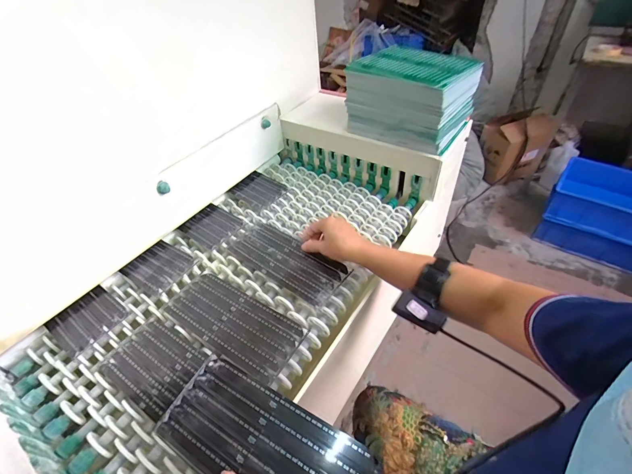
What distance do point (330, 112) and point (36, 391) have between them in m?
0.784

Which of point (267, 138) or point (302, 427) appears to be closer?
point (302, 427)

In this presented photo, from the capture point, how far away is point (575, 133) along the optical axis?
5.584 feet

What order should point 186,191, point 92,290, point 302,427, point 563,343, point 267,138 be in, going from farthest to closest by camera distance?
point 267,138 → point 186,191 → point 92,290 → point 302,427 → point 563,343

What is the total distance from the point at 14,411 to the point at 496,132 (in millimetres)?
2092

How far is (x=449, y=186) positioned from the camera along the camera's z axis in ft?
2.693

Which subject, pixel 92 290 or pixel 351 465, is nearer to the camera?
pixel 351 465

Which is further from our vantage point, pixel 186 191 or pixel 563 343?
pixel 186 191

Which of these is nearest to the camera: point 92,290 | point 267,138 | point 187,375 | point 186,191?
point 187,375

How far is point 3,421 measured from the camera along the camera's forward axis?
1.235ft

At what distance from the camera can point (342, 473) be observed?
317 mm

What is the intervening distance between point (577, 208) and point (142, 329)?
5.651ft

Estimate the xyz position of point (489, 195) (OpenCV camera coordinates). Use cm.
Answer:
(107.3, -25.5, 196.9)

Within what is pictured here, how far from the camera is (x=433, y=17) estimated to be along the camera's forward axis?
197.0cm

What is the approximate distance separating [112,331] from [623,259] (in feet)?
6.591

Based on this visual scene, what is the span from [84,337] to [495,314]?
0.614 metres

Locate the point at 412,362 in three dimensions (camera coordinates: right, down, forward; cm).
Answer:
(39.2, 51.0, 130.1)

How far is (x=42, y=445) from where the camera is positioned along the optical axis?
0.397 metres

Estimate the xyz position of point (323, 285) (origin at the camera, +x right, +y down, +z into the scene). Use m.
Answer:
(0.012, 0.082, 0.533)

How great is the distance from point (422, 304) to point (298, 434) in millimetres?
232

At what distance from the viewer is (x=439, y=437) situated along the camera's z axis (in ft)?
1.836

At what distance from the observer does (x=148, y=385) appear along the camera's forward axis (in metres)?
0.440

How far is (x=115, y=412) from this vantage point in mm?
438
